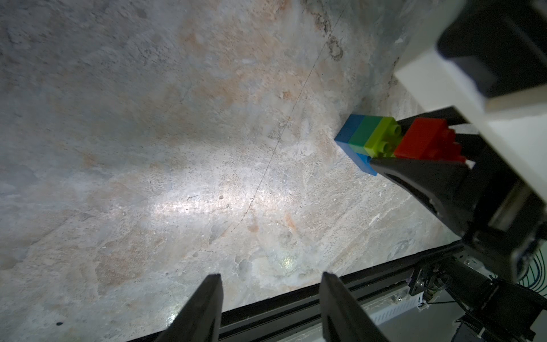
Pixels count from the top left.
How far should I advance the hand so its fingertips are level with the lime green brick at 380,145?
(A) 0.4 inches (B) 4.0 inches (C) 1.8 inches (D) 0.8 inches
(B) 4.0 inches

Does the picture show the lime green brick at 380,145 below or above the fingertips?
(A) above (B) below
(A) above

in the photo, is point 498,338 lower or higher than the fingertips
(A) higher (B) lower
(B) lower

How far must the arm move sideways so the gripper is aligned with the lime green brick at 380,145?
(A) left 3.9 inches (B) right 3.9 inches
(B) right 3.9 inches

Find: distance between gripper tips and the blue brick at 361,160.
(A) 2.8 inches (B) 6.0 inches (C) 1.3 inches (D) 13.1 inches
(B) 6.0 inches

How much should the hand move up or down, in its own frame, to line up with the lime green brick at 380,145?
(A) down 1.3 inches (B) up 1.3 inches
(B) up 1.3 inches

